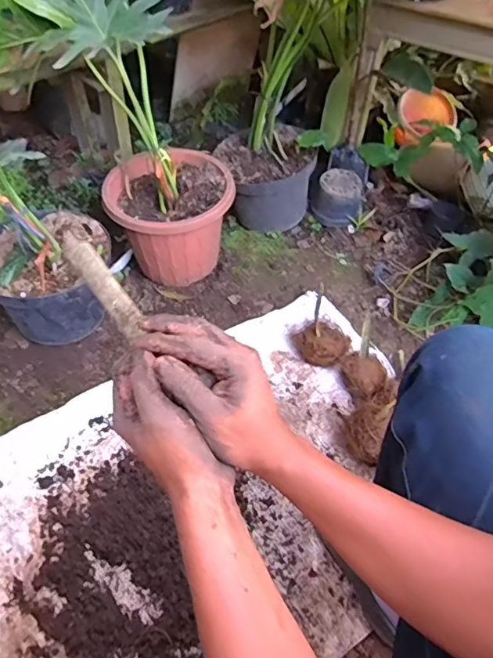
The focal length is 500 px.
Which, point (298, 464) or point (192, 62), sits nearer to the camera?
point (298, 464)

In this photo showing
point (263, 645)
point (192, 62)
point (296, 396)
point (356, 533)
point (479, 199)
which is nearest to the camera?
point (263, 645)

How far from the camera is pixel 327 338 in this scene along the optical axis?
102.2 centimetres

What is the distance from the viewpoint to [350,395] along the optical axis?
3.335 feet

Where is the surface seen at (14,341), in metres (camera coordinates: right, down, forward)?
(-0.513, 0.027, 1.102)

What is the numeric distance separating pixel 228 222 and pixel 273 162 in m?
0.209

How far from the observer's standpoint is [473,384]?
438mm

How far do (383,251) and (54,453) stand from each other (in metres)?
0.950

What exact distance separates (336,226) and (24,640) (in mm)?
1170

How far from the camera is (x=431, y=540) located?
38.3 cm

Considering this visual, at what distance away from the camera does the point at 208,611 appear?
356 mm

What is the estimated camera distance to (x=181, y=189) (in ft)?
3.832

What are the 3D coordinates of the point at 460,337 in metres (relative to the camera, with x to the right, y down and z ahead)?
(0.204, 0.008, 0.475)

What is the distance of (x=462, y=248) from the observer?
1.224m

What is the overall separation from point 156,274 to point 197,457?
882 millimetres

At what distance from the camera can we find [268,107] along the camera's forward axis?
123.9 centimetres

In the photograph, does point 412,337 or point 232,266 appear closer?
point 412,337

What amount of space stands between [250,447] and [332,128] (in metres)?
1.272

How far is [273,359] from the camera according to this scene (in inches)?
41.79

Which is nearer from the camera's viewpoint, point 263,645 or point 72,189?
point 263,645

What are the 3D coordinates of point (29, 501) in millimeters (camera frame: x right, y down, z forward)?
(-371, 295, 853)

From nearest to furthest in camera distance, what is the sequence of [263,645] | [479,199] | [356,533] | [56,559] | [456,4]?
1. [263,645]
2. [356,533]
3. [56,559]
4. [456,4]
5. [479,199]

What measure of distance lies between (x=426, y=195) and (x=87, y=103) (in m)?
1.026
